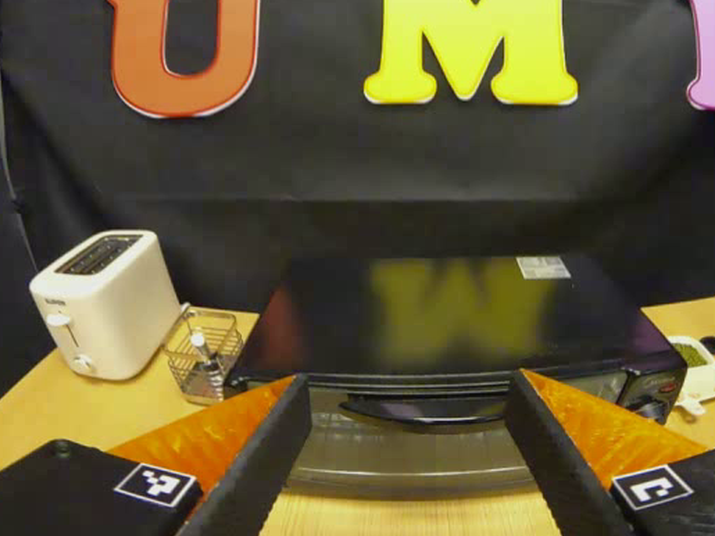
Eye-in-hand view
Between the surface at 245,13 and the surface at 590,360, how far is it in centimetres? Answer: 65.2 cm
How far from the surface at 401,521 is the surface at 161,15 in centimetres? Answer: 78.9 cm
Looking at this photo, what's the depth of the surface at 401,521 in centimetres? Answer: 32.1 cm
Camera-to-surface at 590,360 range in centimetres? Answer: 24.7 cm
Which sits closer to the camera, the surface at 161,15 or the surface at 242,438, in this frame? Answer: the surface at 242,438
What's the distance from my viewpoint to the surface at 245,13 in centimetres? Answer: 54.0 cm
